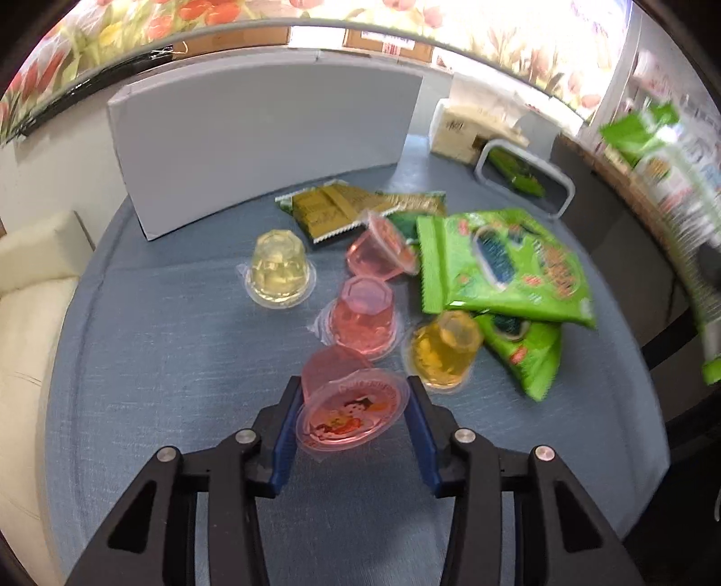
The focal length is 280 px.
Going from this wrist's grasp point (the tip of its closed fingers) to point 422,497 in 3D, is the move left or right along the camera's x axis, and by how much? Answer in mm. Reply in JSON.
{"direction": "right", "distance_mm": 33}

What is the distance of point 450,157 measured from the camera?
0.341 m

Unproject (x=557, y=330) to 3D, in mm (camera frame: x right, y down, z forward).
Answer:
(143, 14, 159)

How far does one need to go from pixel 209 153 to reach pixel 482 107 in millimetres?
369

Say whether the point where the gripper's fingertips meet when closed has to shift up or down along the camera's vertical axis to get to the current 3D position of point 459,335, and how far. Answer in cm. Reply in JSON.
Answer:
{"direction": "up", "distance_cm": 2.3}

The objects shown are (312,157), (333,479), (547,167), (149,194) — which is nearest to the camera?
(333,479)

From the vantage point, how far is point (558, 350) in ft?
0.506

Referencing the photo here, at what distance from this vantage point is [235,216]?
20.2 centimetres

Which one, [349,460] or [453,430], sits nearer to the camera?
[453,430]

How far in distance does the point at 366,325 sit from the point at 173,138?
0.583ft

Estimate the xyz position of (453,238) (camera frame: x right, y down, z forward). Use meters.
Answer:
(0.064, -0.048, 0.172)

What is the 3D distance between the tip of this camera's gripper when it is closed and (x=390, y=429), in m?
0.031

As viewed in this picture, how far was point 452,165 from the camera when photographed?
0.331 meters

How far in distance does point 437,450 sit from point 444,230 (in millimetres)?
146

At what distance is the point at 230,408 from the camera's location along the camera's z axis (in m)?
0.123

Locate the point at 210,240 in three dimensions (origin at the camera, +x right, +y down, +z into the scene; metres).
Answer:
(-0.110, -0.053, 0.184)

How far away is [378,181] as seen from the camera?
26.6 centimetres

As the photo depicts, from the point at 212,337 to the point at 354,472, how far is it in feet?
0.347

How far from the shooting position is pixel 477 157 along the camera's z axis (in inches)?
12.97

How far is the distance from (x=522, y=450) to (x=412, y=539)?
0.085 m

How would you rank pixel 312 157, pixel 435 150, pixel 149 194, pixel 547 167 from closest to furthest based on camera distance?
pixel 149 194 < pixel 312 157 < pixel 547 167 < pixel 435 150

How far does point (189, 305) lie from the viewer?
15.1 cm

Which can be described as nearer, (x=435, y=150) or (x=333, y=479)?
(x=333, y=479)

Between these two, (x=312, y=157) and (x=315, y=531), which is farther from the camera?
(x=312, y=157)

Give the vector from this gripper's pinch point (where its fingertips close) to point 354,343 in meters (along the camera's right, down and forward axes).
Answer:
(-0.001, -0.017, 0.018)

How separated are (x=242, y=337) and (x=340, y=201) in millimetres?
122

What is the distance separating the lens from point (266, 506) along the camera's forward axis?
3.93 inches
